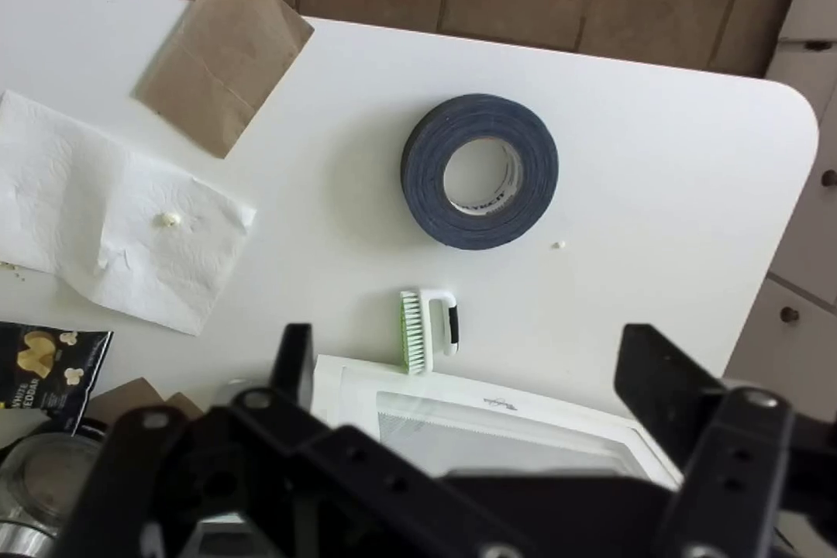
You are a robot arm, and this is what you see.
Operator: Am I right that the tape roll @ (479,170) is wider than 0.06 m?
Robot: Yep.
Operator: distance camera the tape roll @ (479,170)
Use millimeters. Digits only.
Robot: 607
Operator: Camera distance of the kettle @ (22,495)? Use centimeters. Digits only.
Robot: 60.7
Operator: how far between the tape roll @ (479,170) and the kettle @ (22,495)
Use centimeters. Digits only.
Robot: 59.8
